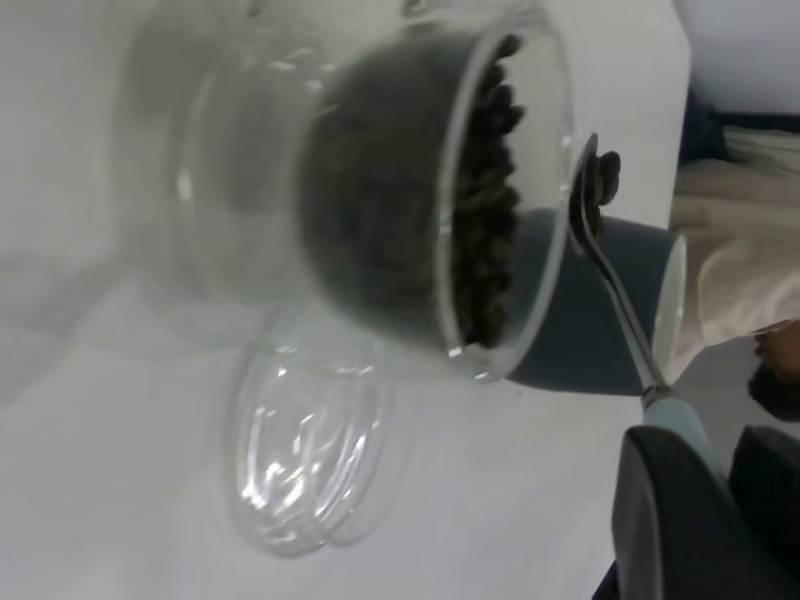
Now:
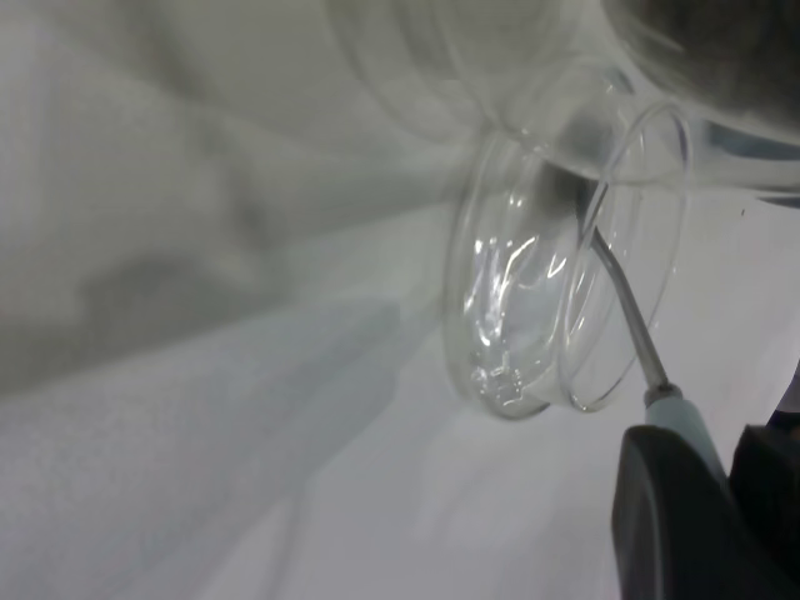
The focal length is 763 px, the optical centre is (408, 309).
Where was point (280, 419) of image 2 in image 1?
[83, 551]
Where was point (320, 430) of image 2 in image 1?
[117, 563]
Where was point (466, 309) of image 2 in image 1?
[248, 470]
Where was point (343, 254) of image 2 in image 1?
[138, 428]
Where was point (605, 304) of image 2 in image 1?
[384, 468]
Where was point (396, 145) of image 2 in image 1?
[183, 353]
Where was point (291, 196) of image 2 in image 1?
[98, 389]
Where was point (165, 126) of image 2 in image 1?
[9, 348]
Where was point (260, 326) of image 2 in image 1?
[70, 480]
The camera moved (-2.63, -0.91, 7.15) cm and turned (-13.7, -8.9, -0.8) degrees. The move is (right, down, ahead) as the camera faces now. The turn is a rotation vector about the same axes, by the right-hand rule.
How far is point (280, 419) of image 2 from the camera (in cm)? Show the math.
In image 1: (83, 551)
Lens distortion: small
With the camera's turn undone = (83, 551) rotated by (13.7, 8.9, 0.8) degrees = (224, 350)
Disparity in y = 350 - 419 = -69 px
Pixels from centre = 350 - 309 = 41 px
Depth = (focal length * move down - pixels from centre * move ahead) / disparity = (763 * (-0.91) - 41 * 7.15) / (-69) = (-694.33 - 293.15) / (-69) = -987.48 / (-69) = 14.3 cm
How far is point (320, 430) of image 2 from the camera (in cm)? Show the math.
In image 1: (117, 563)
Lens distortion: small
With the camera's turn undone = (117, 563) rotated by (13.7, 8.9, 0.8) degrees = (255, 362)
Disparity in y = 362 - 430 = -68 px
Pixels from centre = 362 - 309 = 53 px
Depth = (focal length * move down - pixels from centre * move ahead) / disparity = (763 * (-0.91) - 53 * 7.15) / (-68) = (-694.33 - 378.95) / (-68) = -1073.28 / (-68) = 15.8 cm
